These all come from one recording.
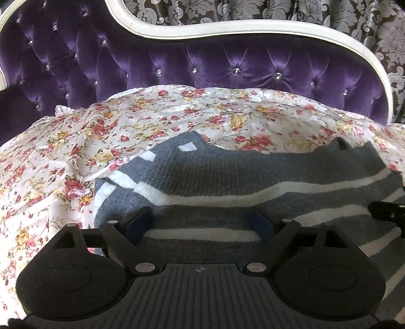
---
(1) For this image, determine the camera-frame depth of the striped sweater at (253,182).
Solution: 153 mm
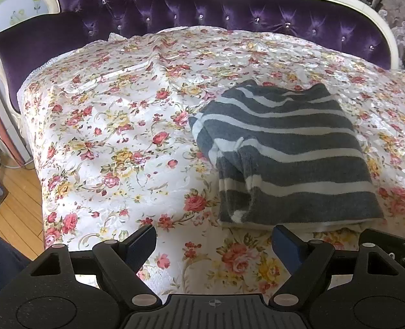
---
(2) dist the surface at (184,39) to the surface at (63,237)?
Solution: 573 mm
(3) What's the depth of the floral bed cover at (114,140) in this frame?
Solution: 330 mm
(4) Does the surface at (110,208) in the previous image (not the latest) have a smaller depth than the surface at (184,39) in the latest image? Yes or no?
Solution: yes
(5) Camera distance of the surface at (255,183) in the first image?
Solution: 152 mm
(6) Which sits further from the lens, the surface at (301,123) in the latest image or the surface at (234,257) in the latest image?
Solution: the surface at (301,123) in the latest image
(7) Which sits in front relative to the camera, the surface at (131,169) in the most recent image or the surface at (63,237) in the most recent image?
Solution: the surface at (63,237) in the most recent image
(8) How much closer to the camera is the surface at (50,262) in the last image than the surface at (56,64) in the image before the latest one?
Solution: 282 mm
